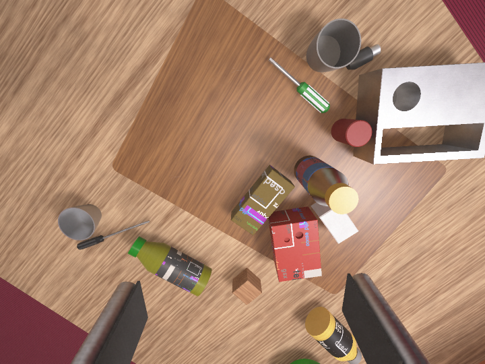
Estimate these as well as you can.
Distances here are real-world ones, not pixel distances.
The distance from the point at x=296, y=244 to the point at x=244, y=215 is 8.6 centimetres.
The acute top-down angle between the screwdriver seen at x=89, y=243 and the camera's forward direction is 72°.
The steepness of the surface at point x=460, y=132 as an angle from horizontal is 90°.
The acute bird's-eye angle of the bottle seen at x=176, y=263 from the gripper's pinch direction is 35°.
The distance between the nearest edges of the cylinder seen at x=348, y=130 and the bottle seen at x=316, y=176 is 3.5 centimetres.
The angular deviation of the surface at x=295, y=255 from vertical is 90°.
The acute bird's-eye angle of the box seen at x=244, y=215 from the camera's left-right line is 52°.
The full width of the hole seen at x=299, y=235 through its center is 1.2 centimetres.
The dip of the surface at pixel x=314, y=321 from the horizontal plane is 90°.
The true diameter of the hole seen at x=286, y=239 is 0.8 centimetres.
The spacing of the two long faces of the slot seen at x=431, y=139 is 3.4 centimetres.
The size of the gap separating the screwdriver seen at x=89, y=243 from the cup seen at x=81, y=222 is 1.8 centimetres.
